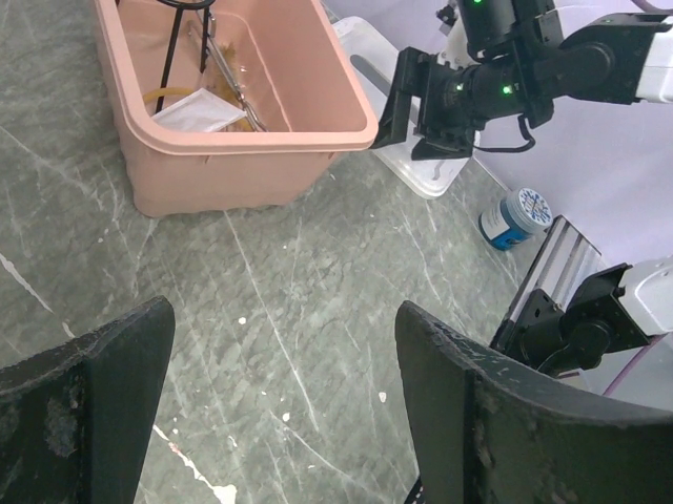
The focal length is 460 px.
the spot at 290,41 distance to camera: 48.6 centimeters.
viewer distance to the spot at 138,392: 11.3 centimeters.
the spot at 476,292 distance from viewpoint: 59.2 centimeters.
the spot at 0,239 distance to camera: 34.6 centimeters.
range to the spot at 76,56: 45.8 centimeters.
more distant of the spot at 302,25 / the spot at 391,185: The spot at 391,185.
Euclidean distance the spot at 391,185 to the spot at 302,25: 22.9 centimeters.
